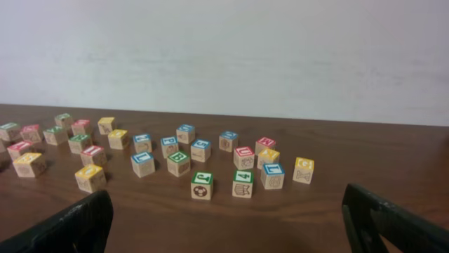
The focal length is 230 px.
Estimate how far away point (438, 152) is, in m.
0.486
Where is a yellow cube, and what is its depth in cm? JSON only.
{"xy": [89, 176], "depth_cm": 35.0}
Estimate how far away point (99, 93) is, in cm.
64.6
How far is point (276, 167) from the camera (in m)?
0.379
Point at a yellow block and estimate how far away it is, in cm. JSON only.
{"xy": [304, 164], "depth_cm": 38.9}
